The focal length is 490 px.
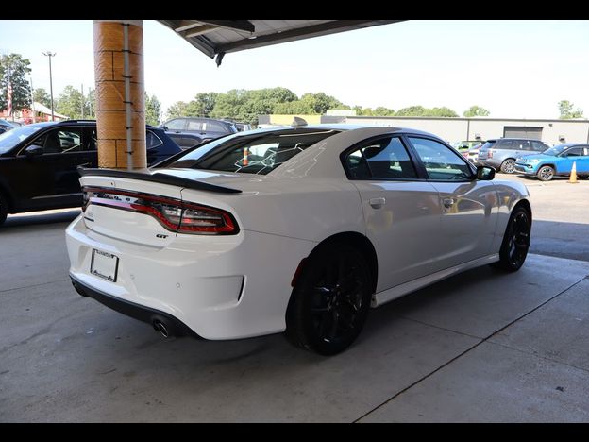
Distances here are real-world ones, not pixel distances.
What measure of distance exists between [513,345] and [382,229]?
121cm

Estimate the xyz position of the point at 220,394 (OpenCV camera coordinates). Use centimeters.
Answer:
(-42, 97, 278)

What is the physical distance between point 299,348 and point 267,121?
51.8 m

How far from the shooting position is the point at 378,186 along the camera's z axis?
11.3 ft

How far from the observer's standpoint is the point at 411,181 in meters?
3.81

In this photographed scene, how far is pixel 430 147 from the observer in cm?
431

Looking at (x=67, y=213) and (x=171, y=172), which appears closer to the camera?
(x=171, y=172)

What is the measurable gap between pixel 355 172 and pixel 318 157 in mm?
310

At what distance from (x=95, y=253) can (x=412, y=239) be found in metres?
2.21

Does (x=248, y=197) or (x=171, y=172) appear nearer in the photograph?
(x=248, y=197)

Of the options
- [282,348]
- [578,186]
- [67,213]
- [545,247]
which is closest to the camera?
[282,348]

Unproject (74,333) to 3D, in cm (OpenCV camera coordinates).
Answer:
(-160, 82, 359)

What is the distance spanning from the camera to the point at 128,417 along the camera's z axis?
2.52 metres

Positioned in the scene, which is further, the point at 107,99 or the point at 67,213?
the point at 67,213

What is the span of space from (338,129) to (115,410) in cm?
234

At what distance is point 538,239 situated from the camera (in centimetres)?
723

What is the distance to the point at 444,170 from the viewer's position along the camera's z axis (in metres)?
4.33

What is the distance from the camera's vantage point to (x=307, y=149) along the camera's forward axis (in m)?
3.37

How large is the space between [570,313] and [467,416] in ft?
6.82

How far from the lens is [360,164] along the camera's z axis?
3.51 m

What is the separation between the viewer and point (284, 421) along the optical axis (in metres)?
2.51

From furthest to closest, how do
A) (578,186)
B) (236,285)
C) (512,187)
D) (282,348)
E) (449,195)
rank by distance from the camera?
(578,186) > (512,187) > (449,195) > (282,348) > (236,285)

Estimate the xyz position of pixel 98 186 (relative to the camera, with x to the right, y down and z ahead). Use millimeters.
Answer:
(-1243, -219, 3146)
